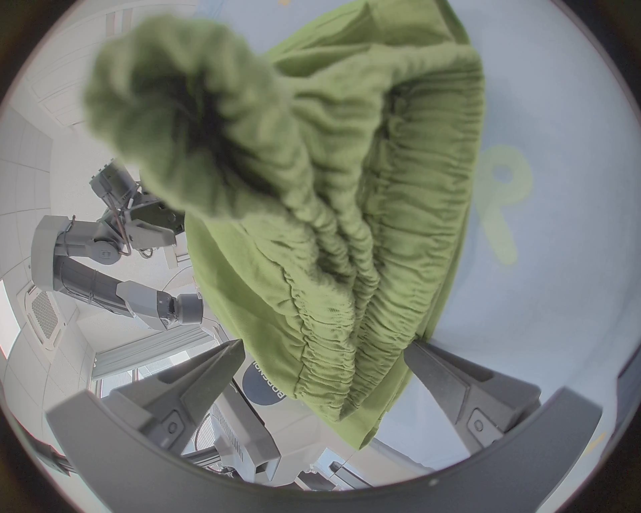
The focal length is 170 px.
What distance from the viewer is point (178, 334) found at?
222.5 cm

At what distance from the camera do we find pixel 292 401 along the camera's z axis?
0.184m

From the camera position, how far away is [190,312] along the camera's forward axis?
1.234 ft

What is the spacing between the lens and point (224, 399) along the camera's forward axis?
18.6cm

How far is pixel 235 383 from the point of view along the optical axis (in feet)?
0.679

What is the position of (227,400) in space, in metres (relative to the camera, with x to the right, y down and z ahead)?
(-0.132, 0.204, 0.184)

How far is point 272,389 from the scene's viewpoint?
199 millimetres

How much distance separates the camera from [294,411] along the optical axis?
0.172 metres

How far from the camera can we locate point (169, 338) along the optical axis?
210.7 centimetres

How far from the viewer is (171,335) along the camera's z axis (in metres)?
2.135
